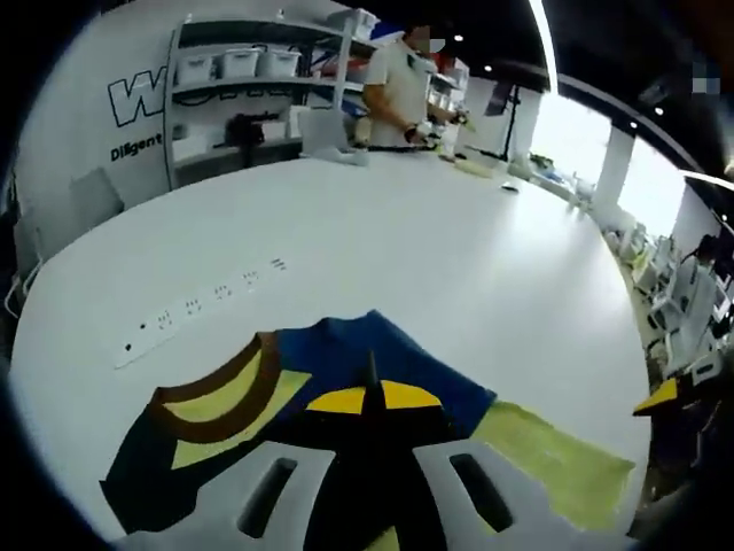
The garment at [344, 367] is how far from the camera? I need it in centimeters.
Depth: 19.1 cm.
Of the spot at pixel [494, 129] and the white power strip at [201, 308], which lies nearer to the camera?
The closer one is the white power strip at [201, 308].
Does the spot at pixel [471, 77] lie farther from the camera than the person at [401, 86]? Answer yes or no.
Yes.
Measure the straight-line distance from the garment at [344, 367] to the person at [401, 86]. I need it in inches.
I'd say 53.8 in.
